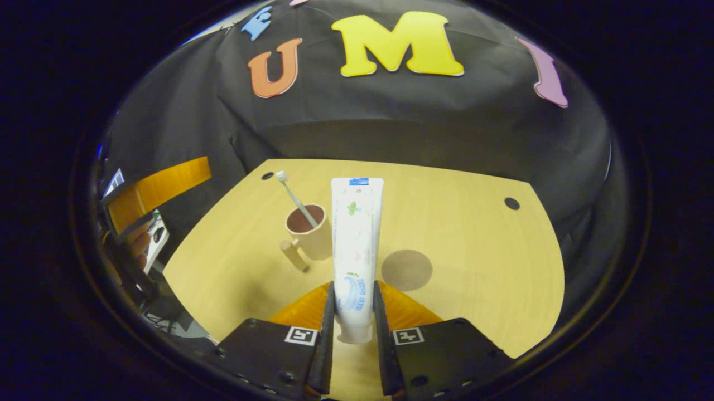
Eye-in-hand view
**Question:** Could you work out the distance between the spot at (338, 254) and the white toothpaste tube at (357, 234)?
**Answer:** Estimated: 20 mm.

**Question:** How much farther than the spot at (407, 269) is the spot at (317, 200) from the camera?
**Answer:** It's 187 mm deeper.

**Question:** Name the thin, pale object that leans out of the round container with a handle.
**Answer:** a toothbrush

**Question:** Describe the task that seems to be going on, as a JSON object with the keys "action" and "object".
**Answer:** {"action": "pick up or place", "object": "toothpaste tube"}

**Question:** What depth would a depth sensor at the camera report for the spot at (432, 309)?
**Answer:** It's about 254 mm away.

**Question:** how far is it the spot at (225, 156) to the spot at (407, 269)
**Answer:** Looks like 1116 mm.

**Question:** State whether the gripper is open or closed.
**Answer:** closed around an object

